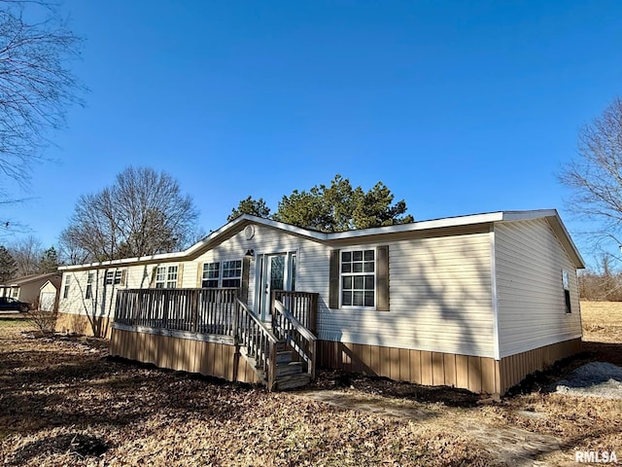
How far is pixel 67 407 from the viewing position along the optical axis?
593 centimetres

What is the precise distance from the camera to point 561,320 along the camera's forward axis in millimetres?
11078

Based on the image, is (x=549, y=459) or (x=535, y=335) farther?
(x=535, y=335)

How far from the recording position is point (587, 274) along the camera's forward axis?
30875mm

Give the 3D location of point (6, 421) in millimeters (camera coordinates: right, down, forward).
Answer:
(-4328, 2672, 5227)

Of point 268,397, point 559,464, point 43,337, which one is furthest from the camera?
point 43,337

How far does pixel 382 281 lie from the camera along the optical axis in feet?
26.4

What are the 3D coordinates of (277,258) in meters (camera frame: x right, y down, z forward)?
(-0.93, 0.69, 10.17)

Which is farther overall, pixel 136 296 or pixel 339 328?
pixel 136 296

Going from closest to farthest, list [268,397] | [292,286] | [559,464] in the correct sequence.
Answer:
[559,464], [268,397], [292,286]

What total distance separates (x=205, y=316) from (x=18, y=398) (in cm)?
349

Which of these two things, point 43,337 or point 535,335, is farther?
point 43,337

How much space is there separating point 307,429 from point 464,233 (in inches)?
183

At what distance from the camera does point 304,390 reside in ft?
22.2

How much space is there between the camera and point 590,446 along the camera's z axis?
4191 millimetres

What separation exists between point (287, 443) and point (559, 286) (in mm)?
10593

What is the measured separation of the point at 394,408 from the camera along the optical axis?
566cm

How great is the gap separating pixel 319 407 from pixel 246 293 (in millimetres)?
5339

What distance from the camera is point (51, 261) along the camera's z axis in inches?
1986

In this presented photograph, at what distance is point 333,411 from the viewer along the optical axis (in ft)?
17.8

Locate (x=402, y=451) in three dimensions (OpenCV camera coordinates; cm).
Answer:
(98, 234, 394)

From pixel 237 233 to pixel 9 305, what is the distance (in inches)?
1236

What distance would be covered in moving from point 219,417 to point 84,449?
5.46 ft
